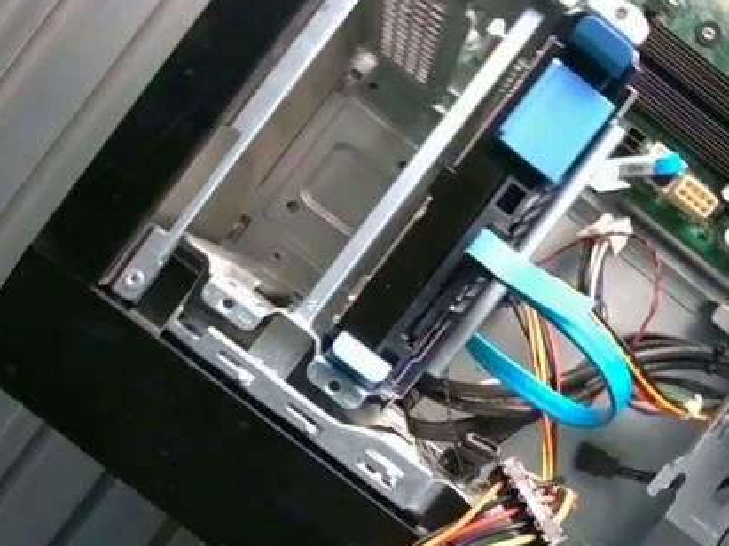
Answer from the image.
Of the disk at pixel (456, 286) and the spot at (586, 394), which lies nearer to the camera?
disk at pixel (456, 286)
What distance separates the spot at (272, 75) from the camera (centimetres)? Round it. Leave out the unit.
18
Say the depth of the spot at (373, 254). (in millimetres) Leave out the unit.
198
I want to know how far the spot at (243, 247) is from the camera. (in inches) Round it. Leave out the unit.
14
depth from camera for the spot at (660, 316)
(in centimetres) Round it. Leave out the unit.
35
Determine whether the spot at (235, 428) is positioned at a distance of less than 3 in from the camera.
No
